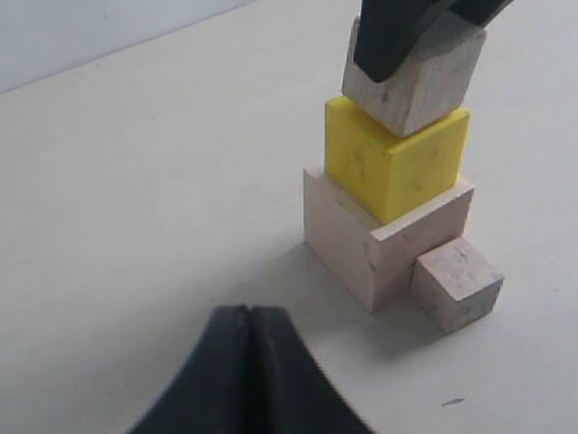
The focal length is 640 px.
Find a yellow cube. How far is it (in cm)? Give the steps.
Pixel: (392, 172)
Edge pixels: (327, 157), (457, 168)
Size in the image = √((457 - 327)² + (168 - 157)²) = 130 px
True size ≈ 7.9 cm
Distance = focal length × true size / size in the image = 640 × 7.9 / 130 = 38.9 cm
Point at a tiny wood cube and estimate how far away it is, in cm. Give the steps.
Pixel: (456, 284)
Edge pixels: (426, 252), (484, 315)
Size in the image = √((484 - 426)² + (315 - 252)²) = 86 px
True size ≈ 5.6 cm
Distance = focal length × true size / size in the image = 640 × 5.6 / 86 = 41.7 cm
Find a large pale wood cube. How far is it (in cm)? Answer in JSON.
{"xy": [372, 257], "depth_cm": 40.4}
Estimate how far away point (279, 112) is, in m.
0.603
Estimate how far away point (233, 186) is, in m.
0.540
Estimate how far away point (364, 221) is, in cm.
39.8
